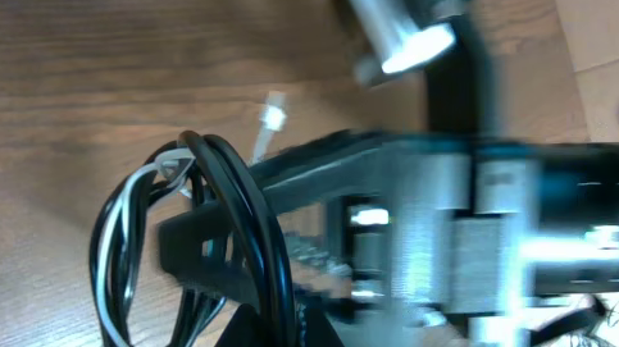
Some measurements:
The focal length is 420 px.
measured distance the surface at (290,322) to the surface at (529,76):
74.4 cm
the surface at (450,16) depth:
14.5 cm
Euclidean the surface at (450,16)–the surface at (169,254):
12.2 cm
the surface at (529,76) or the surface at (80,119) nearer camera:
The surface at (80,119)
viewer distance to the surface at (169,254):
12.8 cm
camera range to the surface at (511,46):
68.5 cm
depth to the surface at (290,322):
8.5 cm
